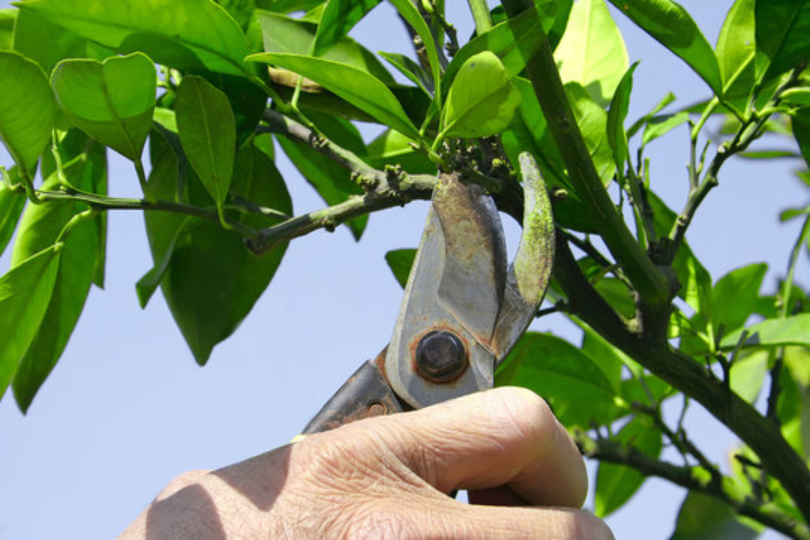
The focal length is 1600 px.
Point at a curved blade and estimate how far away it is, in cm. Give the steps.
Position in the image: (452, 291)
Edge pixels: (425, 405), (473, 186)
Size in the image = sqrt((473 - 425)^2 + (405 - 186)^2) = 224 px
Real size: about 6.5 cm
Depth = focal length * real size / size in the image = 1600 * 6.5 / 224 = 46.4 cm
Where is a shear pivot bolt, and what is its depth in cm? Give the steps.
Position in the image: (440, 356)
Edge pixels: (434, 330), (447, 381)
Size in the image = sqrt((447 - 434)^2 + (381 - 330)^2) = 53 px
Real size: about 1.5 cm
Depth = focal length * real size / size in the image = 1600 * 1.5 / 53 = 45.3 cm
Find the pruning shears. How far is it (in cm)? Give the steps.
Position in the image: (456, 303)
Edge pixels: (312, 432), (540, 177)
Size in the image = sqrt((540 - 312)^2 + (432 - 177)^2) = 342 px
Real size: about 9.9 cm
Depth = focal length * real size / size in the image = 1600 * 9.9 / 342 = 46.3 cm
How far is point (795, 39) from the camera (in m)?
0.49
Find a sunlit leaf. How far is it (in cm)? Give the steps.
Position in the image: (69, 267)
Edge pixels: (27, 408), (84, 138)
Size in the image = sqrt((84 - 27)^2 + (408 - 138)^2) = 276 px
Real size: about 8.5 cm
Depth = focal length * real size / size in the image = 1600 * 8.5 / 276 = 49.3 cm
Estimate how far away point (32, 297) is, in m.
0.46
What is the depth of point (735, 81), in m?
0.51
